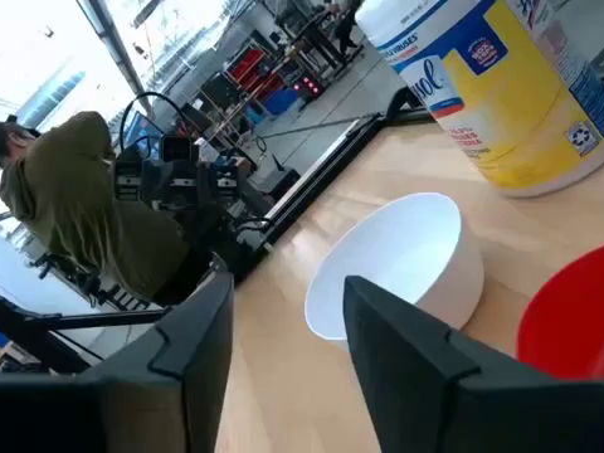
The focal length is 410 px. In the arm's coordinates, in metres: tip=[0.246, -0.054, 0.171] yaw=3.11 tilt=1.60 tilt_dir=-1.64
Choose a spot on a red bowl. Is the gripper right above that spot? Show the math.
Red bowl: pixel (598, 326)
Where the gripper would land: below the image
Gap right in the image ~ 0.073 m
Gap up in the image ~ 0.093 m
Image right, in the arm's axes = (cos(yaw), sin(yaw)) = (cos(3.11), sin(3.11)) = (-1.000, 0.032)
Image up, in the arm's axes = (-sin(yaw), cos(yaw)) = (-0.032, -1.000)
Move = gap right * image right + gap up * image up = 0.073 * (-1.000, 0.032) + 0.093 * (-0.032, -1.000) = (-0.076, -0.091) m
Target = tip + move = (0.246, -0.054) + (-0.076, -0.091) = (0.170, -0.145) m
Distance to move = sqrt((-0.076)**2 + (-0.091)**2) = 0.119 m
Lined up (within 0.02 m)? 0.119 >= 0.02, so no
